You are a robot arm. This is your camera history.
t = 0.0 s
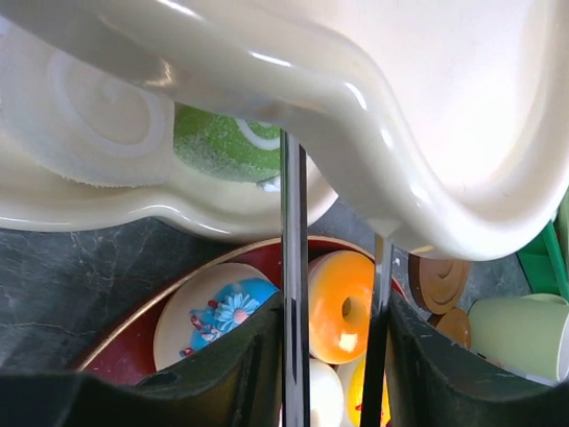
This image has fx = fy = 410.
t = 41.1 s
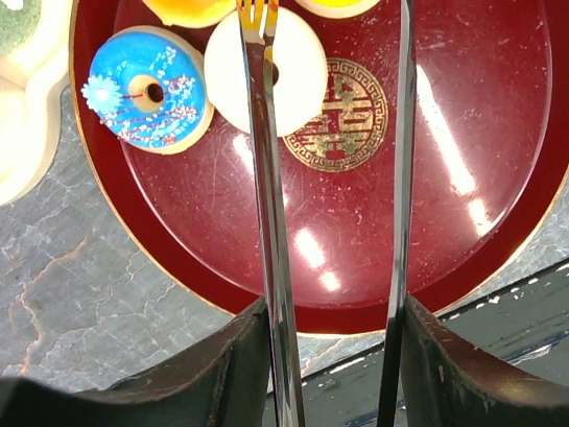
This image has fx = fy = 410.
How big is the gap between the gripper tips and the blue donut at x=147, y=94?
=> The straight-line distance between the gripper tips and the blue donut at x=147, y=94 is 6.8 inches.
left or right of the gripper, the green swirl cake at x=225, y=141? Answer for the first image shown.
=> The green swirl cake at x=225, y=141 lies to the gripper's left.
